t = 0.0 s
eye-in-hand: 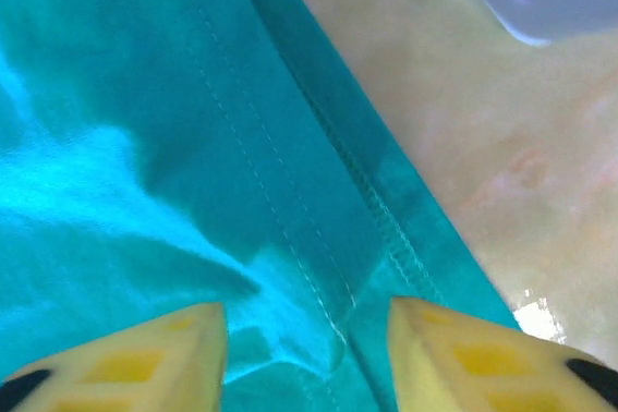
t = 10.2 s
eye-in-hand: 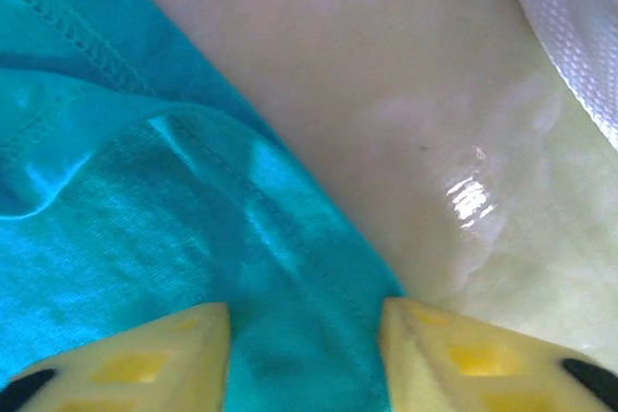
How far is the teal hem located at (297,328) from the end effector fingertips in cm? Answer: It's 0.3 centimetres.
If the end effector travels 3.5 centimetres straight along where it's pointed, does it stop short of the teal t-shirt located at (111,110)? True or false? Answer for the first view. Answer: False.
